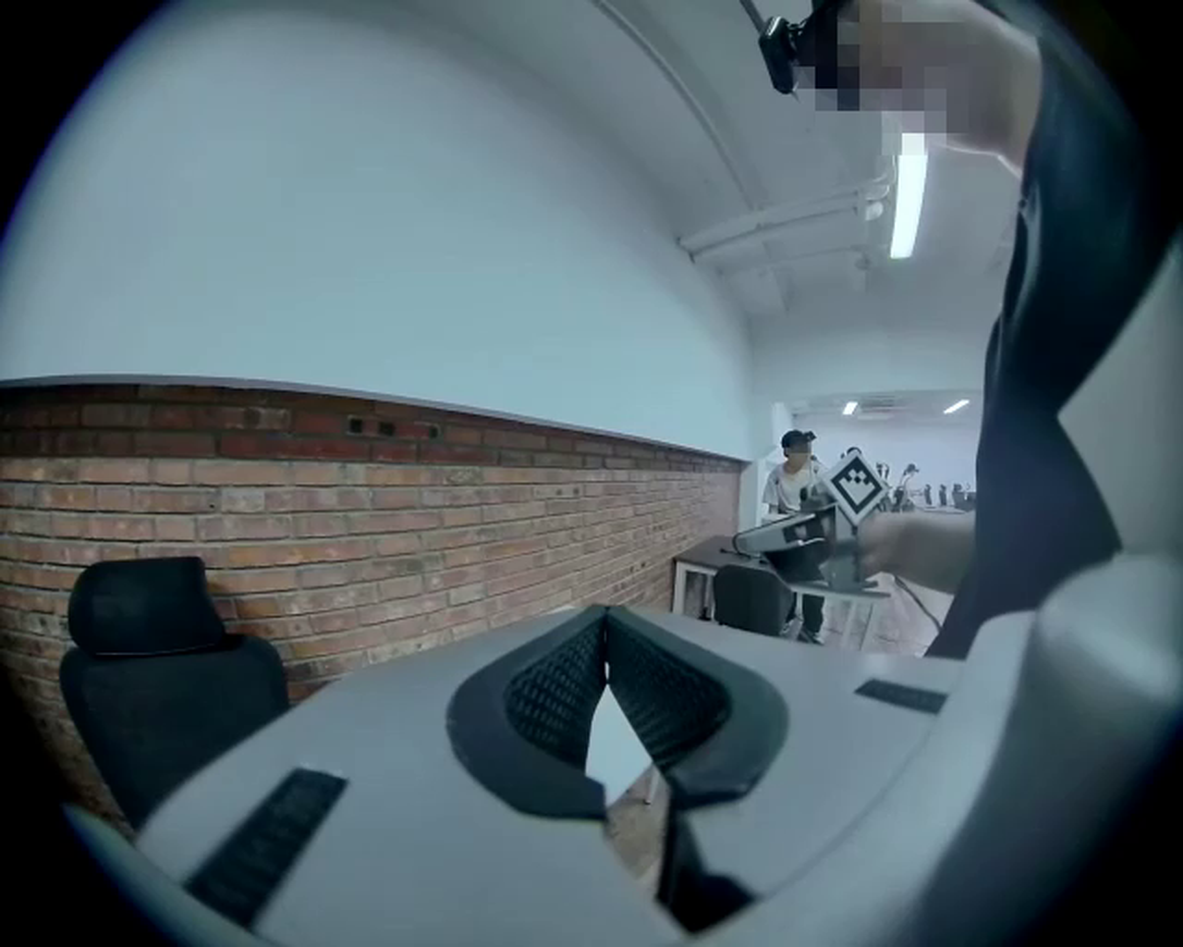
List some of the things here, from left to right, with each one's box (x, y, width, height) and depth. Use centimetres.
- grey desk: [671, 535, 100, 79]; 171.2 cm
- black office chair: [713, 566, 80, 70]; 129.1 cm

